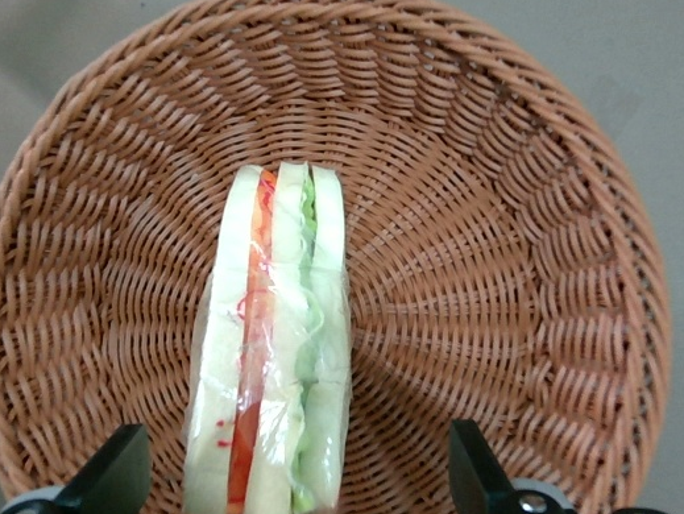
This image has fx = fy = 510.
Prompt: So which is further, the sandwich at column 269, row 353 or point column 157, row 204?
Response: Point column 157, row 204

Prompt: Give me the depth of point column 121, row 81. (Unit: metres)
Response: 0.213 m

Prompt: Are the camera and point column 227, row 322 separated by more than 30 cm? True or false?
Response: False

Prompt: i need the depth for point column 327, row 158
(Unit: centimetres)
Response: 24.6 cm

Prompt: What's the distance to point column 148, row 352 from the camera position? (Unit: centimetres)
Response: 24.7 cm

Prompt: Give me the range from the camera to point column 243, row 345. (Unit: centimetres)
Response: 16.3 cm

